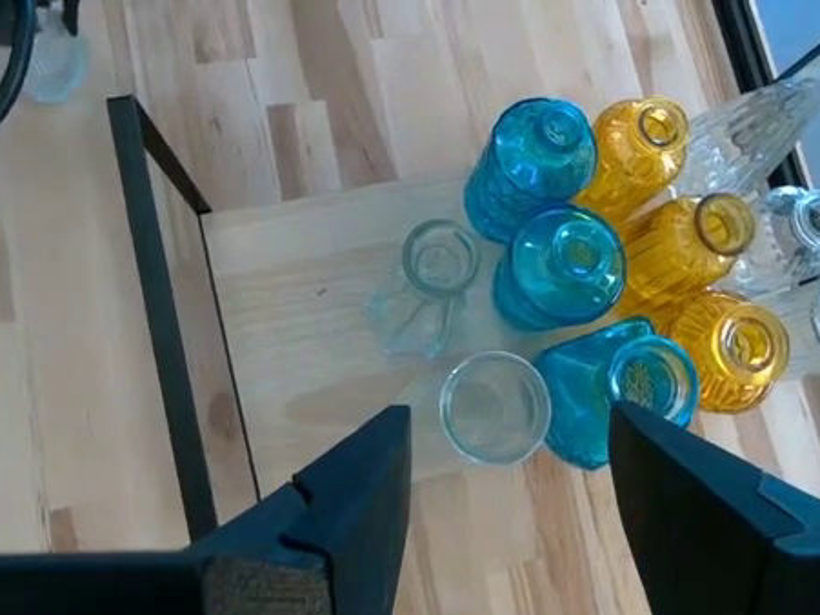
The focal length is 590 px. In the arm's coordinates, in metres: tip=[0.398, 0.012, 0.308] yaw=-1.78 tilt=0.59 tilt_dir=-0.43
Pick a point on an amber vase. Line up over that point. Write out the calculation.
Amber vase: pixel (686, 242)
Where the gripper would land: (403, 448)
Error right in the picture ≈ 0.143 m
Error up in the picture ≈ 0.110 m
Picture right, in the arm's axes = (cos(yaw), sin(yaw)) = (cos(-1.78), sin(-1.78)) = (-0.208, -0.978)
Picture up, in the arm's axes = (-sin(yaw), cos(yaw)) = (0.978, -0.208)
Move = error right · picture right + error up · picture up = 0.143 · (-0.208, -0.978) + 0.110 · (0.978, -0.208) = (0.078, -0.163) m
New position = tip + move = (0.398, 0.012) + (0.078, -0.163) = (0.476, -0.151) m
Length of the move = √(0.078² + (-0.163)²) = 0.181 m
Lined up before moving (within 0.02 m)? 0.181 ≥ 0.02, so no
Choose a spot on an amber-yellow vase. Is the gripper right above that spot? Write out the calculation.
Amber-yellow vase: pixel (730, 333)
Where the gripper would land: (403, 448)
Error right in the picture ≈ 0.166 m
Error up in the picture ≈ 0.060 m
Picture right, in the arm's axes = (cos(yaw), sin(yaw)) = (cos(-1.78), sin(-1.78)) = (-0.208, -0.978)
Picture up, in the arm's axes = (-sin(yaw), cos(yaw)) = (0.978, -0.208)
Move = error right · picture right + error up · picture up = 0.166 · (-0.208, -0.978) + 0.060 · (0.978, -0.208) = (0.024, -0.175) m
New position = tip + move = (0.398, 0.012) + (0.024, -0.175) = (0.422, -0.163) m
Length of the move = √(0.024² + (-0.175)²) = 0.177 m
Lined up (within 0.02 m)? 0.177 ≥ 0.02, so no
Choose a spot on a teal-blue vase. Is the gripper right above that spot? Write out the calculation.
Teal-blue vase: pixel (617, 364)
Where the gripper would land: (403, 448)
Error right in the picture ≈ 0.086 m
Error up in the picture ≈ 0.036 m
Picture right, in the arm's axes = (cos(yaw), sin(yaw)) = (cos(-1.78), sin(-1.78)) = (-0.208, -0.978)
Picture up, in the arm's axes = (-sin(yaw), cos(yaw)) = (0.978, -0.208)
Move = error right · picture right + error up · picture up = 0.086 · (-0.208, -0.978) + 0.036 · (0.978, -0.208) = (0.017, -0.092) m
New position = tip + move = (0.398, 0.012) + (0.017, -0.092) = (0.415, -0.080) m
Length of the move = √(0.017² + (-0.092)²) = 0.094 m
Lined up (within 0.02 m)? 0.094 ≥ 0.02, so no
